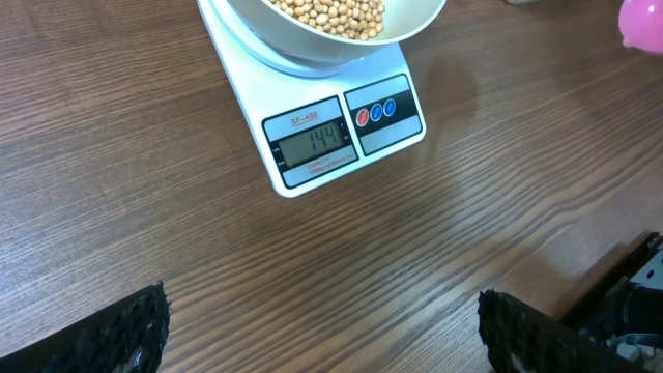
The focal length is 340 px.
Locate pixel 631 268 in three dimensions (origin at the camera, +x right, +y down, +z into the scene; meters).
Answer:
(0.367, 0.100, 0.408)

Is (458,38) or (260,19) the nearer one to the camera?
(260,19)

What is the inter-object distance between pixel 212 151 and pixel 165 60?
74 mm

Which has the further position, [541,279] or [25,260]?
[541,279]

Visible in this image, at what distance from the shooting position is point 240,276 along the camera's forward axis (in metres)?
0.25

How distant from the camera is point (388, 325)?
29.2cm

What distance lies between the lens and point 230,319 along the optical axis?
243 millimetres

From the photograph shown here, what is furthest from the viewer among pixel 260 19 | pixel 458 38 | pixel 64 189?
pixel 458 38

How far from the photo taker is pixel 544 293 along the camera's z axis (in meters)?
0.37

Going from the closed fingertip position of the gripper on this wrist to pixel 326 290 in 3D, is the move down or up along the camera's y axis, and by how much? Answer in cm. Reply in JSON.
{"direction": "down", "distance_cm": 5.0}

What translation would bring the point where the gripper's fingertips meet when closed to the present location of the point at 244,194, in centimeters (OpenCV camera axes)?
(-6.5, -2.9, 16.0)

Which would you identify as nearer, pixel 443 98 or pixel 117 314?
pixel 117 314

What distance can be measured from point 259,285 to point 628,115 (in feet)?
1.77

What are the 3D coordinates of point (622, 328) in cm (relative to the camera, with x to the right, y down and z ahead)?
(31.8, 15.5, 36.5)

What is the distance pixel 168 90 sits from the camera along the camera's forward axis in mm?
242

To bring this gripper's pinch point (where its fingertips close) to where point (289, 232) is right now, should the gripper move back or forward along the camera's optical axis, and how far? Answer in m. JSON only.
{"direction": "forward", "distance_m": 0.171}

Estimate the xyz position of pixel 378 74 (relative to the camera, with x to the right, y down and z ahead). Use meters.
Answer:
(0.039, -0.096, 0.285)

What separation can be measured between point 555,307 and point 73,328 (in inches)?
17.48

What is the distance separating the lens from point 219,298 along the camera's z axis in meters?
0.24

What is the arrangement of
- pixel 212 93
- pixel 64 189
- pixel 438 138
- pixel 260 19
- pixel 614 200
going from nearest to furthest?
pixel 260 19, pixel 64 189, pixel 212 93, pixel 438 138, pixel 614 200

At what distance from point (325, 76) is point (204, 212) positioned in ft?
0.45

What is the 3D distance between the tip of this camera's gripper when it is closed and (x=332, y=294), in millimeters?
187

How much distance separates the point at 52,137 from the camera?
0.700ft

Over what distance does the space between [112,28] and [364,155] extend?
20.5 cm

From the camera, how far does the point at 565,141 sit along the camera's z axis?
405mm

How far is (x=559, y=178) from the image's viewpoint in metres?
0.40

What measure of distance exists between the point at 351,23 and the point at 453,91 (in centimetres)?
15.2
